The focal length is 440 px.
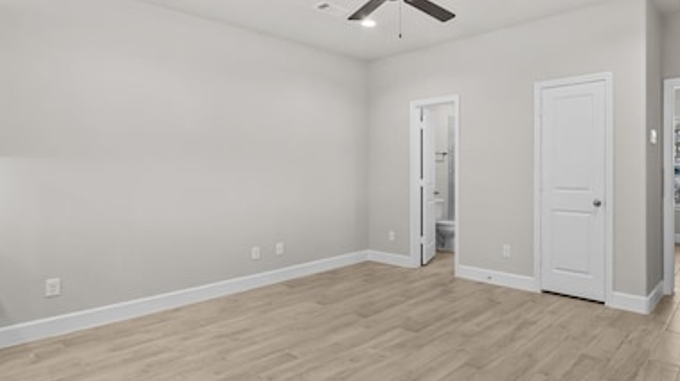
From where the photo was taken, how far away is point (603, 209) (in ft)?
11.7

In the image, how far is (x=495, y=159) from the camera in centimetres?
444

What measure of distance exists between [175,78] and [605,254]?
14.1 feet

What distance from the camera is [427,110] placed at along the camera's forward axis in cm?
544

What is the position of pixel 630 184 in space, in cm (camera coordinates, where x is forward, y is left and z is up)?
(338, -255, 5)

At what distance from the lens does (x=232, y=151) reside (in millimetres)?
4826

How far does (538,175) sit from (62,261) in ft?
13.6

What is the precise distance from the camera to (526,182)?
13.7 ft

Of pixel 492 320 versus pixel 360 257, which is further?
pixel 360 257

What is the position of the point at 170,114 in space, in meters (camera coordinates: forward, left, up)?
(4.43, 1.50, 0.73)

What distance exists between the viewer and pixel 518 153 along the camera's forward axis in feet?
13.9

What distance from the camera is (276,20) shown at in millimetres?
4506

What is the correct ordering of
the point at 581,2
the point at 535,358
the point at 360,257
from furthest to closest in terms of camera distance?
the point at 360,257, the point at 581,2, the point at 535,358

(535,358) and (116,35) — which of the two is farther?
(116,35)

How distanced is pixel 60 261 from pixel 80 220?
34 centimetres

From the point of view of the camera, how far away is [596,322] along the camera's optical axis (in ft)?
10.6

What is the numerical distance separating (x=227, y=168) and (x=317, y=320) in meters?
1.89

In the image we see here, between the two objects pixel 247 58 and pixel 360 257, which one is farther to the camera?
pixel 360 257

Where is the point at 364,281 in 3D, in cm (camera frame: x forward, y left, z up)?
(500, -33, -101)

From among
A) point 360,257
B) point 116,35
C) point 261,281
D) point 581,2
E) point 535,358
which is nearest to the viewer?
point 535,358

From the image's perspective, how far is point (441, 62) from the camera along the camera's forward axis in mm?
4938

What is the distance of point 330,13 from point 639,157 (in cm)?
312

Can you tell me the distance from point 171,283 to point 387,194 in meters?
2.62
